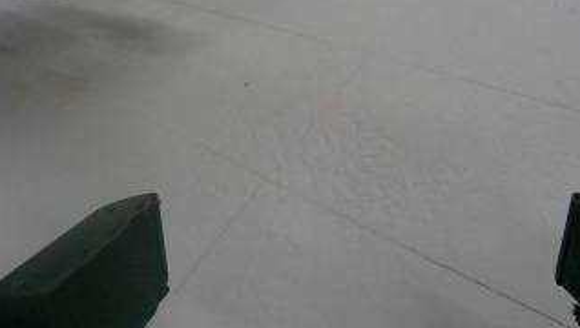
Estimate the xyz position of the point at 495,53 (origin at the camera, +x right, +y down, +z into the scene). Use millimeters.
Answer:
(105, -57, 197)

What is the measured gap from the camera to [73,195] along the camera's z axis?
204 millimetres

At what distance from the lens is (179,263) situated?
6.57 inches

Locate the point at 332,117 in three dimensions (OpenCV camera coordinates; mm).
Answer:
(22, -23, 196)

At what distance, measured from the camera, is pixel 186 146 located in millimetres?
207

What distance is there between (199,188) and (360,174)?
7.5 centimetres

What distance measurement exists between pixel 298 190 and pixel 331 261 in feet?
0.121

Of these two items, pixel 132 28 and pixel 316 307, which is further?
pixel 132 28

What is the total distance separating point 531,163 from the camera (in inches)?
6.15

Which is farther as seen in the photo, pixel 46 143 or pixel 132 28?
pixel 132 28

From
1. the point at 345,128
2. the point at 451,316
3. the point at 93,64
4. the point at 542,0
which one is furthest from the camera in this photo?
the point at 93,64

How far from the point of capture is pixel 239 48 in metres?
0.247

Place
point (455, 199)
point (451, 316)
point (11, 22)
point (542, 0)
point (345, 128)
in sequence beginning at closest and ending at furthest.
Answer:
point (451, 316), point (455, 199), point (345, 128), point (542, 0), point (11, 22)

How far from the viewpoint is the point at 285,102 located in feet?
0.687

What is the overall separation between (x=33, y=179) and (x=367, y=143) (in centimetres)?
17.3

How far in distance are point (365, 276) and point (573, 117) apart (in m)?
0.116

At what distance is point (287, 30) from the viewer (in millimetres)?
248

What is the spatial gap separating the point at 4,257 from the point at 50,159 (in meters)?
0.057

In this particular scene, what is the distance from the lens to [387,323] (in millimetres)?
133

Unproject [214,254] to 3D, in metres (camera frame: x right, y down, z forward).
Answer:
(-0.031, 0.037, 0.166)

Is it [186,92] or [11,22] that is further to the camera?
[11,22]

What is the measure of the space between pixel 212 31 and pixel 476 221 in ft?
0.657

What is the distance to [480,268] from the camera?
137 millimetres
